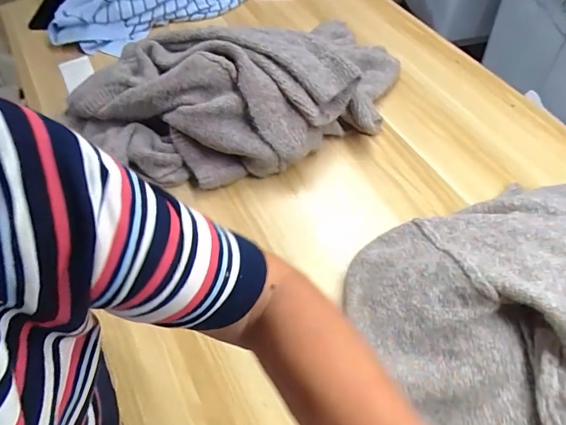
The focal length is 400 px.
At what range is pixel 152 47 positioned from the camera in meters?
0.847

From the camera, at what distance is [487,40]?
5.761ft

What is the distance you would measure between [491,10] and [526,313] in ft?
6.648

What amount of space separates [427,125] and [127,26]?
805 millimetres

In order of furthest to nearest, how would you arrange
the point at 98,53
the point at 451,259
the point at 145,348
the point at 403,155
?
the point at 98,53
the point at 403,155
the point at 145,348
the point at 451,259

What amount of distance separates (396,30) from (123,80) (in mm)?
713

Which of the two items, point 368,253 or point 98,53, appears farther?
point 98,53

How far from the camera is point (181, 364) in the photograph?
2.020 feet

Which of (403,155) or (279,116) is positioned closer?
(279,116)

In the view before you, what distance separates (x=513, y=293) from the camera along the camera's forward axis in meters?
0.475

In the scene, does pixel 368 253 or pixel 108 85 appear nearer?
pixel 368 253

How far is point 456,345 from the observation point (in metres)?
0.511

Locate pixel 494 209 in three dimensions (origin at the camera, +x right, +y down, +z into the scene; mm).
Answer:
(333, -5, 627)

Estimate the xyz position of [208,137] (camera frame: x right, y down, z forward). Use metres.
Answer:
(-0.139, -0.140, 0.748)

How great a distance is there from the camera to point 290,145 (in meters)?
0.747

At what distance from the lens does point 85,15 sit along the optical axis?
1027 millimetres

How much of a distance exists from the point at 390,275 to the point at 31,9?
121.0 cm

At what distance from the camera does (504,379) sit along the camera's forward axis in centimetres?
49.0

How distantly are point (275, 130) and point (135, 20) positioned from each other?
0.600 meters

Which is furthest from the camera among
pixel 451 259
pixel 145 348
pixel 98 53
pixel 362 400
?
pixel 98 53

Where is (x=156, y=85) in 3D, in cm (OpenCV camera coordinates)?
(-23.9, -23.9, 75.5)

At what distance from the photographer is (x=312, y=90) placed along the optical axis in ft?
2.486

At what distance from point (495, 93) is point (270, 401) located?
2.796 feet
